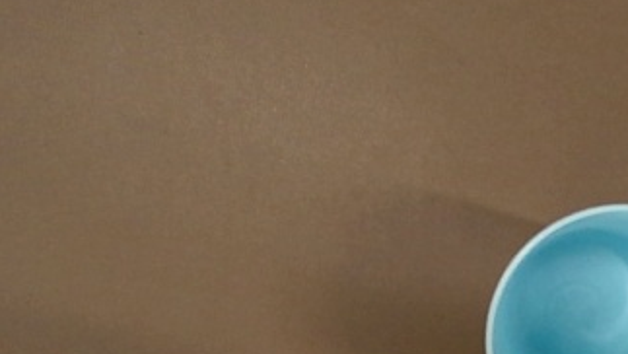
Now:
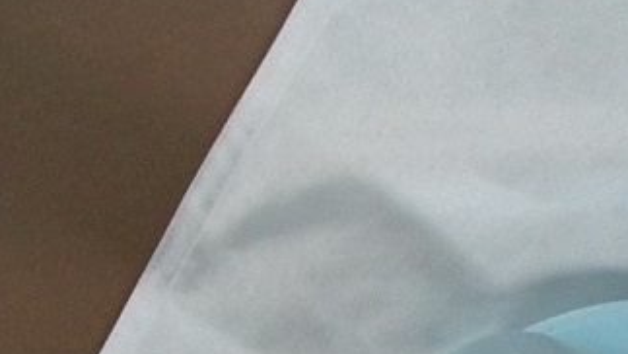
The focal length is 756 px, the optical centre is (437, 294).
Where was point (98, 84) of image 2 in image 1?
out of view
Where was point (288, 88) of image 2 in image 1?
out of view
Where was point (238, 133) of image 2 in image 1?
out of view
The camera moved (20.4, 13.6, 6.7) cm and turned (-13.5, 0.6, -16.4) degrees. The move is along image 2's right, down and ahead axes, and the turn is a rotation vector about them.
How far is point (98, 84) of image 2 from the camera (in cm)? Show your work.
Match in image 1: out of view, so can't triangulate
Estimated depth ≈ 25.2 cm
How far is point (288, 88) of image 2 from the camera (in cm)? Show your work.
Match in image 1: out of view, so can't triangulate
Estimated depth ≈ 25.0 cm
